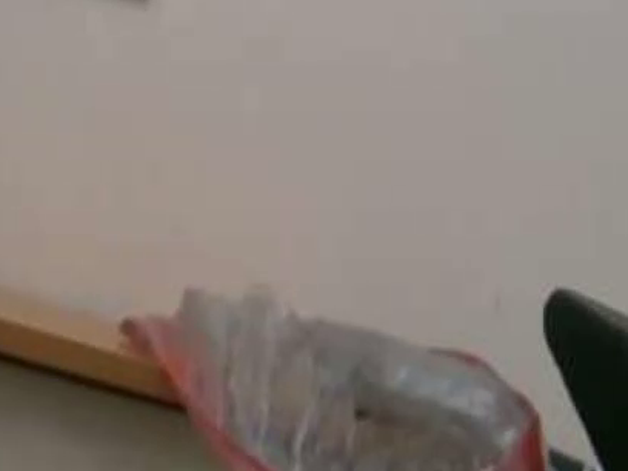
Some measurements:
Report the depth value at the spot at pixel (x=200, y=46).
73.7 centimetres.
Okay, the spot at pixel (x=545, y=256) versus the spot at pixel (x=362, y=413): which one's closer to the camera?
The spot at pixel (x=362, y=413).
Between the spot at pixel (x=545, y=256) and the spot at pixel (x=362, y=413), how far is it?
50.1 centimetres.
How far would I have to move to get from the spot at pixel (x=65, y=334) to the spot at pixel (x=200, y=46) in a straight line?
41.7 centimetres.
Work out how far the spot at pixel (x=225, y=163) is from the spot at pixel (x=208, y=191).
2.6 centimetres.
